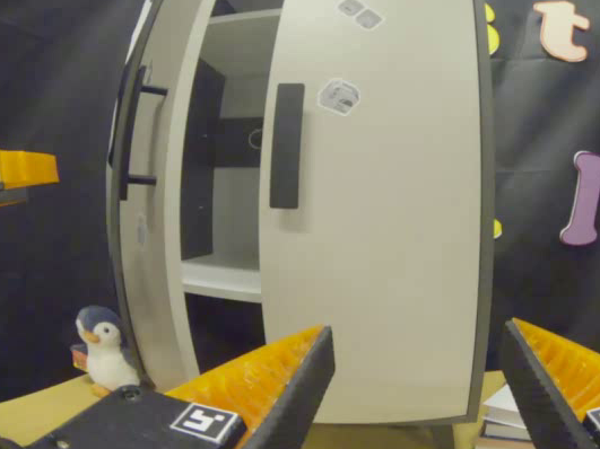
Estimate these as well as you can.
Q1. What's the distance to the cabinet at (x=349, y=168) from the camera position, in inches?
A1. 15.0

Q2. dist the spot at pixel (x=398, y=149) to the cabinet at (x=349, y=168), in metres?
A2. 0.058

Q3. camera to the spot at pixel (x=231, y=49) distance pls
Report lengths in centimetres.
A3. 59.0

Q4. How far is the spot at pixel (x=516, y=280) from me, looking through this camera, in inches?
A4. 32.4

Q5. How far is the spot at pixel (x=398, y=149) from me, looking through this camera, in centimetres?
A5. 37.3

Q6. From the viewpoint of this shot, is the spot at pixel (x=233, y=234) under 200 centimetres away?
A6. Yes.

